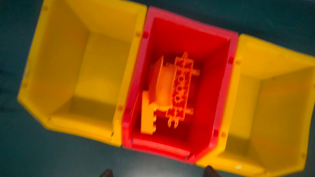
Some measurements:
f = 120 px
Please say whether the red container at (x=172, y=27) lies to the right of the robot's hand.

yes

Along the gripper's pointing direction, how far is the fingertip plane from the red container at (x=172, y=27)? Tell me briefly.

Around 112 mm forward.

